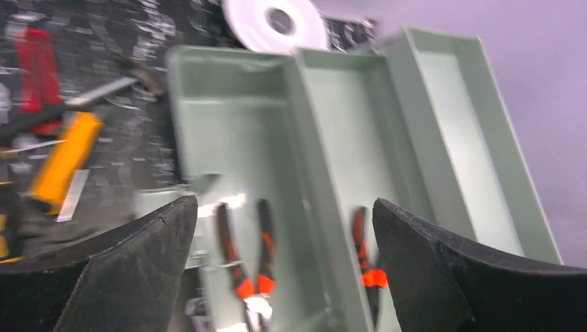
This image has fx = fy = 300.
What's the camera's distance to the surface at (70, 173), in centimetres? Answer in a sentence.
Looking through the camera, the surface at (70, 173) is about 34.2 cm away.

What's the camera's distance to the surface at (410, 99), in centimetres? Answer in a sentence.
Looking through the camera, the surface at (410, 99) is about 36.0 cm away.

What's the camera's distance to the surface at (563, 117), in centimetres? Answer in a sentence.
Looking through the camera, the surface at (563, 117) is about 49.7 cm away.

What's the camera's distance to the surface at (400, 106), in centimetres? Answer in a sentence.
Looking through the camera, the surface at (400, 106) is about 38.1 cm away.

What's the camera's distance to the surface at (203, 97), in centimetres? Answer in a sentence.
Looking through the camera, the surface at (203, 97) is about 45.8 cm away.

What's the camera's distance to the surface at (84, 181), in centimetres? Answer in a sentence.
Looking through the camera, the surface at (84, 181) is about 36.3 cm away.

